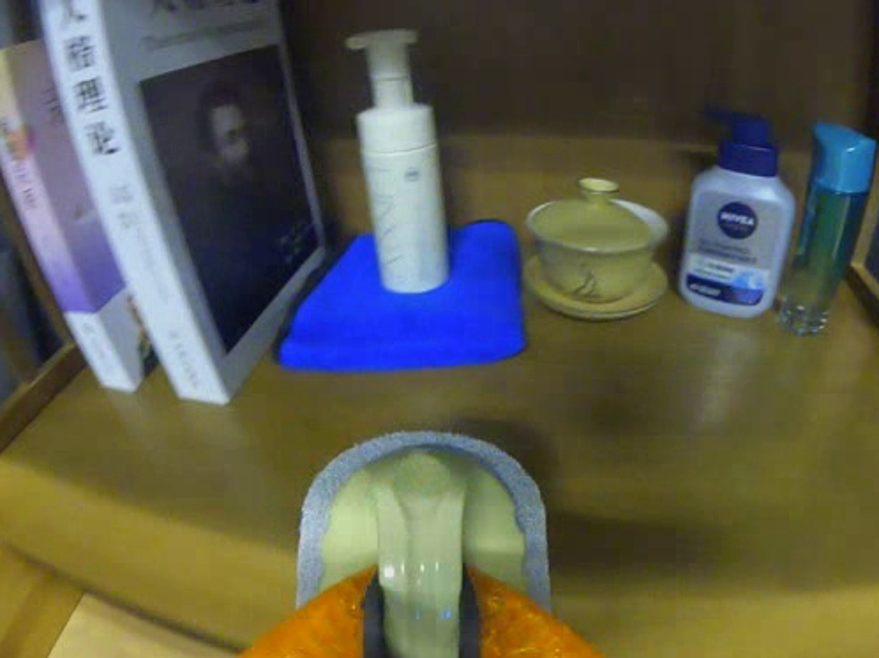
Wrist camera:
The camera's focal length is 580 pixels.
<question>Is the list [the white pump bottle at column 401, row 166, the lidded teacup] already sorted by image x from largest to smallest, with x growing rightward?</question>
<answer>no</answer>
<question>Counting pixel columns from the left edge, does the lidded teacup sit in a higher-numbered column than the slim teal-capped bottle at column 826, row 226?</question>
<answer>no</answer>
<question>If you stood in front of the camera looking at it, would the blue-capped lotion bottle at column 735, row 235 be on your left?</question>
<answer>yes</answer>
<question>If the photo were cut vertically halfway between the blue-capped lotion bottle at column 735, row 235 and the white pump bottle at column 401, row 166, would the blue-capped lotion bottle at column 735, row 235 be on the left or right piece?</question>
<answer>right</answer>
